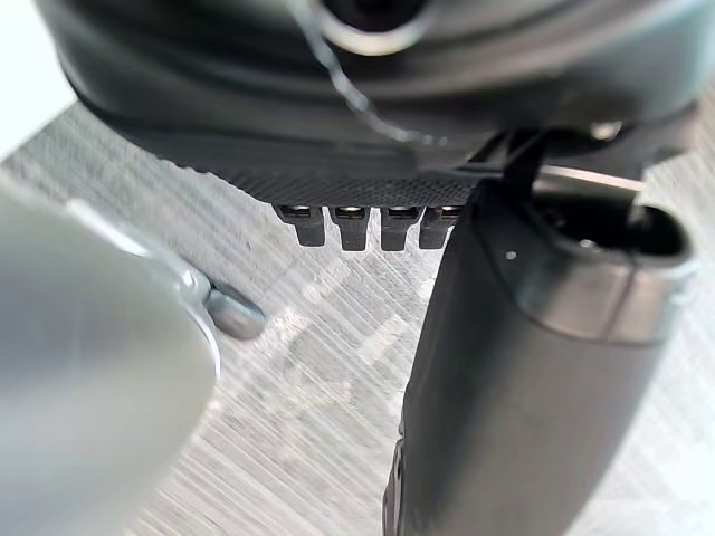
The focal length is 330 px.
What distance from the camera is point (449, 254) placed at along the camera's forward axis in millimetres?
67

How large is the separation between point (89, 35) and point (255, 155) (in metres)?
0.024

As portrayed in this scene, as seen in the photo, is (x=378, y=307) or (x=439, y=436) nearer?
(x=439, y=436)

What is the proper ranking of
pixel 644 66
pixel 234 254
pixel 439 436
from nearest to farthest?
1. pixel 644 66
2. pixel 439 436
3. pixel 234 254

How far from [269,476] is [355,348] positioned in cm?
28.7

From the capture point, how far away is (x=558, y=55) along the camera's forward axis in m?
0.038

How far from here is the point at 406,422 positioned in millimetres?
80

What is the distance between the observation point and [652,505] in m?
0.884

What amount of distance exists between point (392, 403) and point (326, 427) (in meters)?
0.138

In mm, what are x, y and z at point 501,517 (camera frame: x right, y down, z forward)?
(24, 44, 64)

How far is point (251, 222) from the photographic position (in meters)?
0.583

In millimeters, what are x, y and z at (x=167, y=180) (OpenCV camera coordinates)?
(-337, -172, 545)

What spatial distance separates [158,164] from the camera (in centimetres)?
54.2

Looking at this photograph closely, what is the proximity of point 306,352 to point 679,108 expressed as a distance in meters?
0.626

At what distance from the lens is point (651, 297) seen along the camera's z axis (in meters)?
0.042

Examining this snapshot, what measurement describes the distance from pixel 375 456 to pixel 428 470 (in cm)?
68.3

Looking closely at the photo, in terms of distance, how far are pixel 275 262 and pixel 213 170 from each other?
0.556 meters

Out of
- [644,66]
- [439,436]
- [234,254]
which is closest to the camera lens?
[644,66]

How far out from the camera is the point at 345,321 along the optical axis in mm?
642

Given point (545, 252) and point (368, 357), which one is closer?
point (545, 252)

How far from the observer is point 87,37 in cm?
4.1

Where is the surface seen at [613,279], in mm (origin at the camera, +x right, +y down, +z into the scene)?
(30, -1, 42)

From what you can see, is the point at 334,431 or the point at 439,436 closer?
the point at 439,436
